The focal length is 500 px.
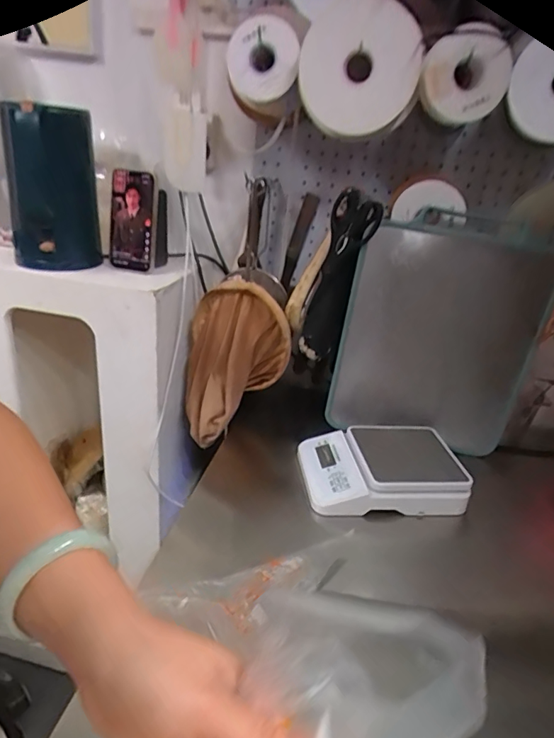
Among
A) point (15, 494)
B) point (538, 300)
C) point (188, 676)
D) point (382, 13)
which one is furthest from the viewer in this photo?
point (538, 300)

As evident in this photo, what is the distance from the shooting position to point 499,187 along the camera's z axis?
868mm

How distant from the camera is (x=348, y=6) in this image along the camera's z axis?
2.171 feet

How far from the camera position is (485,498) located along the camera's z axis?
899mm

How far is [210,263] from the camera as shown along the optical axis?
1.005m

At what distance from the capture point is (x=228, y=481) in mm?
984

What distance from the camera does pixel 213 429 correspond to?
0.850 m

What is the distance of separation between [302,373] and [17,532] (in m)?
0.767

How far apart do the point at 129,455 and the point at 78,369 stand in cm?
17.4

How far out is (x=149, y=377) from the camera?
0.839m

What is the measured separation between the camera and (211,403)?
0.866 m

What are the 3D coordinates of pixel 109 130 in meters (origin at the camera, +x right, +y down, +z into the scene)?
(-0.327, -0.466, 0.969)

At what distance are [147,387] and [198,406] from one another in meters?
0.098

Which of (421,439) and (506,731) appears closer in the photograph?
(421,439)

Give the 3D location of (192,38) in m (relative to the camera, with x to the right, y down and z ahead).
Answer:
(-0.123, -0.482, 0.722)

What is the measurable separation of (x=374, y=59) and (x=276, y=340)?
16.84 inches

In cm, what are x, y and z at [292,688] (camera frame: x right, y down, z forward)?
(0.7, 14.5, 22.5)

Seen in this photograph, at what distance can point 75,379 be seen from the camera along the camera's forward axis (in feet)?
2.768

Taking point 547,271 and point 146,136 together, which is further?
point 146,136

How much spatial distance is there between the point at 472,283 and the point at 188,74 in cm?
52.9

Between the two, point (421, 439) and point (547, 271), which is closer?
point (547, 271)

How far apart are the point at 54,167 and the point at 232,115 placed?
331 mm

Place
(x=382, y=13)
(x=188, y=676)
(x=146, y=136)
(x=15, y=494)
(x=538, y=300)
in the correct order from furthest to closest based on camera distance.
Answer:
(x=146, y=136)
(x=538, y=300)
(x=382, y=13)
(x=15, y=494)
(x=188, y=676)
